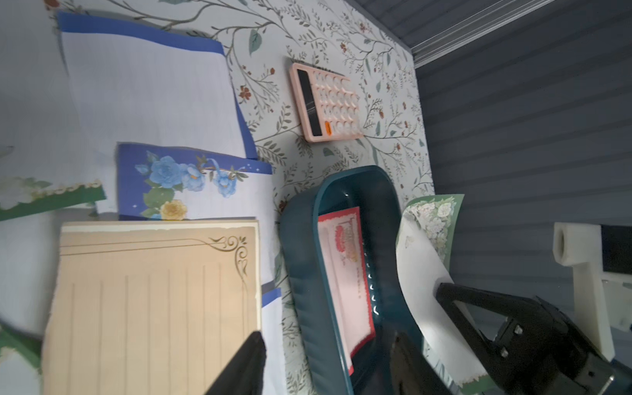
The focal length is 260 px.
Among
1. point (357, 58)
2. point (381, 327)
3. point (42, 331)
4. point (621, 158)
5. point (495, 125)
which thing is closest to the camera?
point (42, 331)

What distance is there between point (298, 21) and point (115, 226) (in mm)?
300

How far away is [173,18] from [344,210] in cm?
24.9

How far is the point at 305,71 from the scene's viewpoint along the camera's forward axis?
12.18 inches

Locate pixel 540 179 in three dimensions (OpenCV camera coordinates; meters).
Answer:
(0.495, -0.037, 0.549)

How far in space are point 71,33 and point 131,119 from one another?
2.15 inches

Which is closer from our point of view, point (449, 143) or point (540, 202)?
point (540, 202)

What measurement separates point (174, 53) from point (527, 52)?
2.279 feet

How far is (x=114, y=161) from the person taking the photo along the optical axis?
17.8cm

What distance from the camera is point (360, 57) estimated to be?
43.9 cm

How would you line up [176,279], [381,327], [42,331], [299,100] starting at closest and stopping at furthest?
[42,331], [176,279], [299,100], [381,327]

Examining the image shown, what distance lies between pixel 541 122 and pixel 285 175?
59.4cm

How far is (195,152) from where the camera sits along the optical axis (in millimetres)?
213

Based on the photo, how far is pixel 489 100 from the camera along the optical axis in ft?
1.973

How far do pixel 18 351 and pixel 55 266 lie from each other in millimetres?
39

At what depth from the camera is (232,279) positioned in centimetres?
21.7

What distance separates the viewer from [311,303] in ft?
0.782

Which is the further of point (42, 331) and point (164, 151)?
point (164, 151)

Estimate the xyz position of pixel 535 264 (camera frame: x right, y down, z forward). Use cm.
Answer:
(49.7, 14.3, 56.5)

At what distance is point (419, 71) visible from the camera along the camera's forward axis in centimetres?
70.8

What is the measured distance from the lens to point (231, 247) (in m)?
0.219

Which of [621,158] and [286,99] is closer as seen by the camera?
[286,99]

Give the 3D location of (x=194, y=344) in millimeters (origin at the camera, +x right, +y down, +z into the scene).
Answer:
(-88, 100, 193)
